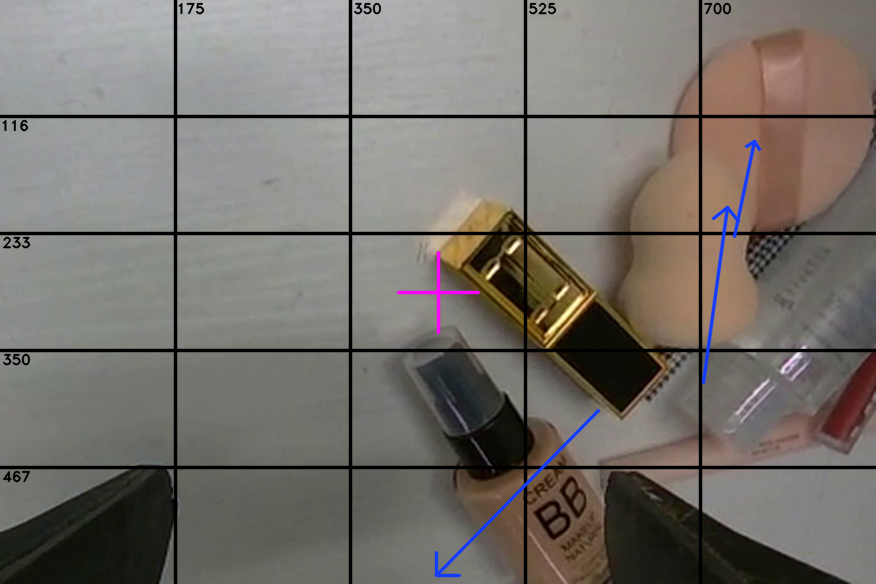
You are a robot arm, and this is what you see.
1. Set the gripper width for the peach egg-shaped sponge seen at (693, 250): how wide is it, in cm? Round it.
3
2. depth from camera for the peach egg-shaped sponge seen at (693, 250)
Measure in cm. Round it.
22
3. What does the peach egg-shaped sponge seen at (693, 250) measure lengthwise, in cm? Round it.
6
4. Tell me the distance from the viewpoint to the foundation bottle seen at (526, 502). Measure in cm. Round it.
23
